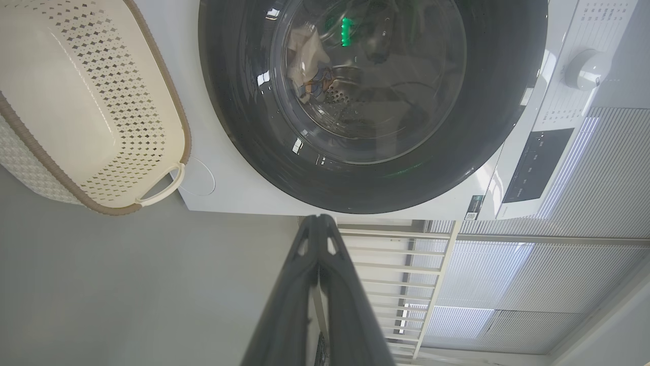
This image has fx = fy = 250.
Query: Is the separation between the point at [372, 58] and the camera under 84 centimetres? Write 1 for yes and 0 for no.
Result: 1
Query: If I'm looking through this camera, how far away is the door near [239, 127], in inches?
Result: 15.3 inches
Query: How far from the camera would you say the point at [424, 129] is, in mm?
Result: 396 millimetres
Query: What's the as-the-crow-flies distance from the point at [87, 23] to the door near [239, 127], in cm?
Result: 25.3 centimetres
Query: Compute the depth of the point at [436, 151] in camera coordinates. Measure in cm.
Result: 39.1 centimetres
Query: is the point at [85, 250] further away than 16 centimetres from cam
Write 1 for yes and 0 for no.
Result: 1
